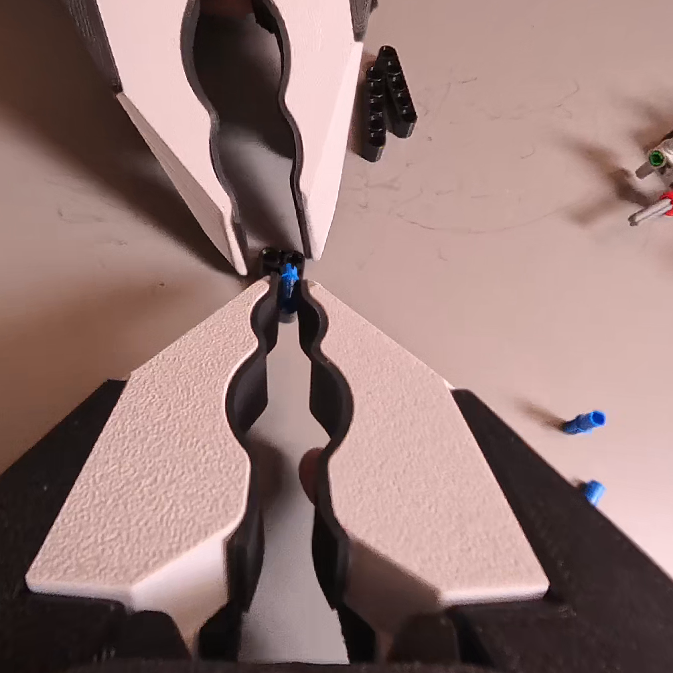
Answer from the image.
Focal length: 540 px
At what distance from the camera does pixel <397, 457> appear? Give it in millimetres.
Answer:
82 mm
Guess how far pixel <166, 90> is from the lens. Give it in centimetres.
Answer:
14.5 cm
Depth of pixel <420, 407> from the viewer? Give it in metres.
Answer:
0.092 m
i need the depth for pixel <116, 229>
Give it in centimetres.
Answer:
18.1 cm
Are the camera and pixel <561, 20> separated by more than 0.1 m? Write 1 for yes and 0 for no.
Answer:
1
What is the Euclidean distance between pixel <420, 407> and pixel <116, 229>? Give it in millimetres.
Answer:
136 mm
